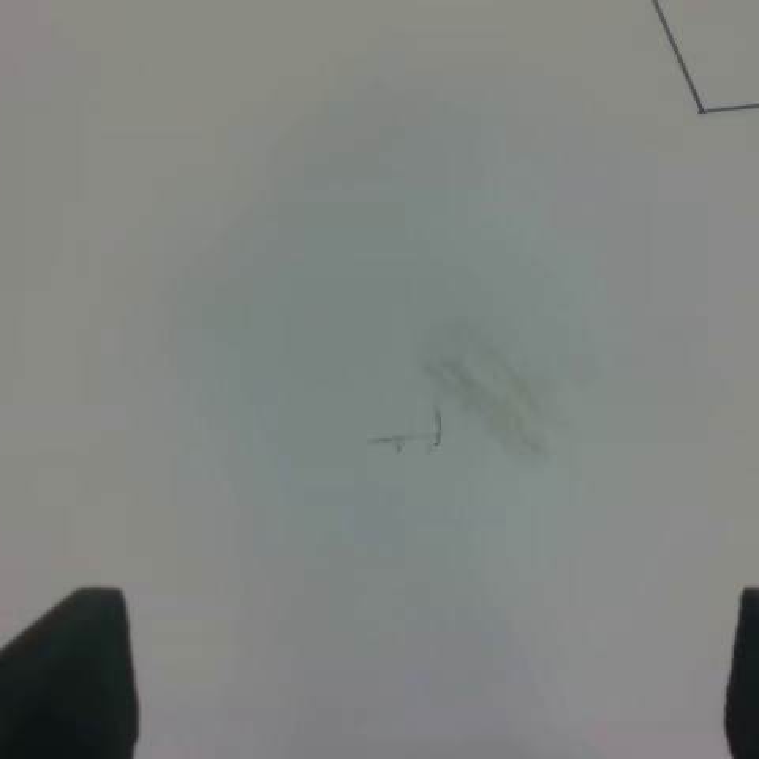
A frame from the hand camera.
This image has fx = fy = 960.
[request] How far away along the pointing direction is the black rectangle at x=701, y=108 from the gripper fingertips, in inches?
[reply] Ignoring sideways offset, the black rectangle at x=701, y=108 is ahead of the fingertips along the gripper's axis by 16.4 in.
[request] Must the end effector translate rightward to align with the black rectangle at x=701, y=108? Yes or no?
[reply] Yes
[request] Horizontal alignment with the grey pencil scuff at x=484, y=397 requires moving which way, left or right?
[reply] In this image, the grey pencil scuff at x=484, y=397 sits on the gripper's right.
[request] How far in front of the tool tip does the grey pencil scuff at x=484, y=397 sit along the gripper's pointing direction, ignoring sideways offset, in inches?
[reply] Moving straight along its axis, the tool tip reaches the level of the grey pencil scuff at x=484, y=397 after 10.7 in.
